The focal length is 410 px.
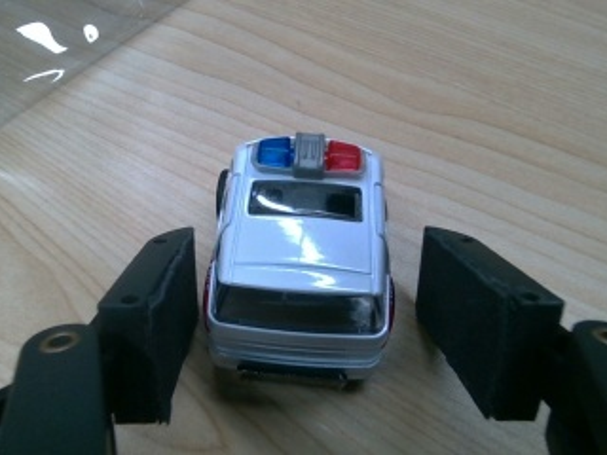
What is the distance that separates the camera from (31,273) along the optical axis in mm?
106

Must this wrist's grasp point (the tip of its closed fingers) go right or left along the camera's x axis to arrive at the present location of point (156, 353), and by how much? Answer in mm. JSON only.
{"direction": "left", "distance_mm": 24}

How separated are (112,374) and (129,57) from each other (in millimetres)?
133

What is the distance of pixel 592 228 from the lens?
0.418 feet

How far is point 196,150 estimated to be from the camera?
13.3 cm

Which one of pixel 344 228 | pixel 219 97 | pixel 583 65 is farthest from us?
pixel 583 65

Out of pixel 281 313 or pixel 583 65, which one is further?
pixel 583 65

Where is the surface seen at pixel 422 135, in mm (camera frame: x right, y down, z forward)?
(40, -31, 142)

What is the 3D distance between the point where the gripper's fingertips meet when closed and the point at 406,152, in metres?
0.053

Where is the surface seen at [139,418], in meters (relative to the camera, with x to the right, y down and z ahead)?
(-0.027, 0.032, 0.066)

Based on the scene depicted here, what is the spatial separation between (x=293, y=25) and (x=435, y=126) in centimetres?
7.4

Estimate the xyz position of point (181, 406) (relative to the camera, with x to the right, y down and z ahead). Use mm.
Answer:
(-28, 42, 93)

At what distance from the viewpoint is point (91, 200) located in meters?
0.120

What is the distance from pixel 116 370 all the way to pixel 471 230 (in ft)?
0.333

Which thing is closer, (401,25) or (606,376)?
(606,376)

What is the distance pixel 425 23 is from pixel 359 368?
5.88 inches

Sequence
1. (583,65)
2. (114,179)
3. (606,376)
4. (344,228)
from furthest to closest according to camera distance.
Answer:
(583,65), (114,179), (344,228), (606,376)

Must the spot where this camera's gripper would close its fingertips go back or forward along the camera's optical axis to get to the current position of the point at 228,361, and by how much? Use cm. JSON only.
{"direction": "back", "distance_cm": 2.2}

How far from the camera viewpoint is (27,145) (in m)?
0.129

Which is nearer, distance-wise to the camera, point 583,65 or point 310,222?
point 310,222

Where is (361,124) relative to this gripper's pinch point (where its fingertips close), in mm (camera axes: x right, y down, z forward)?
(19, -44, 30)

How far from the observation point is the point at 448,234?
9.0 cm

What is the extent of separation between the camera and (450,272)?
0.270 ft

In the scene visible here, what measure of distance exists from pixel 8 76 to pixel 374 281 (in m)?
0.156

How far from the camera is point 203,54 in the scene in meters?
0.158

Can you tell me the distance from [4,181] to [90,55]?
62 millimetres

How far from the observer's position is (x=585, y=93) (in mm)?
158
